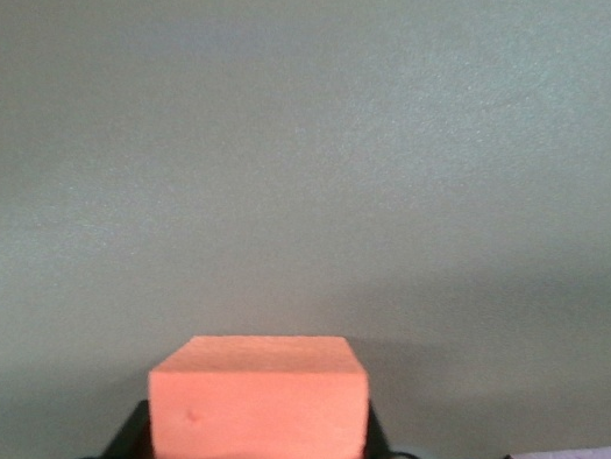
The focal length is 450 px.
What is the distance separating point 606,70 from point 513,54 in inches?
1.46

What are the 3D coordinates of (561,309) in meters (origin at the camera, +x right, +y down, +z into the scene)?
(0.103, 0.032, 0.183)

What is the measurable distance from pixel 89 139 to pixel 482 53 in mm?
164

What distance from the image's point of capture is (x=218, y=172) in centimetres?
18.4

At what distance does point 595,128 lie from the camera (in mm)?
186

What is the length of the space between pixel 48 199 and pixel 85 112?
0.130 feet

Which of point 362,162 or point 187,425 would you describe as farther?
point 362,162

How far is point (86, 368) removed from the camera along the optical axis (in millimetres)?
181

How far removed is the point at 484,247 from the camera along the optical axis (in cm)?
18.4

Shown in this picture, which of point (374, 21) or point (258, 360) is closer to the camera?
point (258, 360)

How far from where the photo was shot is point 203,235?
18.3cm

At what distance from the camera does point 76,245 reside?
182mm

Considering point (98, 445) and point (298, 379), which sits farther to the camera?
point (98, 445)

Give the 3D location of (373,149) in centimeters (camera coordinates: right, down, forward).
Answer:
(2.7, -3.2, 18.5)

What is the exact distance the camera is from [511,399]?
0.596ft

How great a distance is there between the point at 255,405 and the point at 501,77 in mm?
157

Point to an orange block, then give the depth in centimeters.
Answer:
(256, 418), 12.5 centimeters

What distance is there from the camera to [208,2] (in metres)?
0.186
